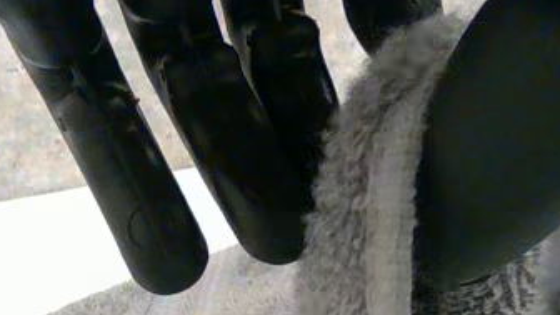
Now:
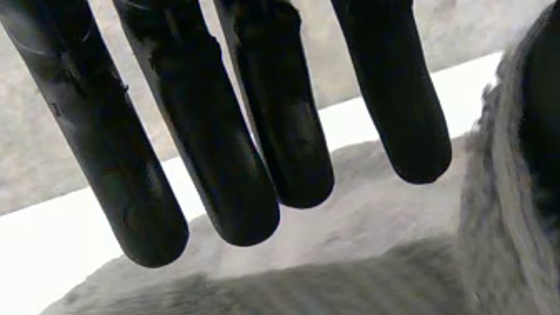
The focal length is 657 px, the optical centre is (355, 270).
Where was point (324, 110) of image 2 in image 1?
hidden
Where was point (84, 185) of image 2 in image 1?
[15, 196]
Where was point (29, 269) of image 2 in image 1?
out of view
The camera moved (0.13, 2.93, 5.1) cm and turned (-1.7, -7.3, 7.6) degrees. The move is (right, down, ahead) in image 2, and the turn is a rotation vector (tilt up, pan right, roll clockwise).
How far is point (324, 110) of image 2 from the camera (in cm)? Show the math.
Match in image 1: hidden, so can't triangulate
Depth by eye ≈ 67.6 cm
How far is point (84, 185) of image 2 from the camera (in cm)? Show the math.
Match in image 1: (15, 196)
Lens distortion: small
Corrected for the turn = (15, 196) rotated by (1.7, 7.3, -7.6) degrees = (107, 219)
Parallax in y = 219 − 185 = 34 px
Pixels from centre = 219 − 270 = -51 px
Depth = (focal length × move down − pixels from centre × move ahead) ÷ parallax = (657 × 2.93 − (-51) × 5.1) ÷ 34 = (1925.01 − (-260.1)) ÷ 34 = 2185.11 ÷ 34 = 64.3 cm
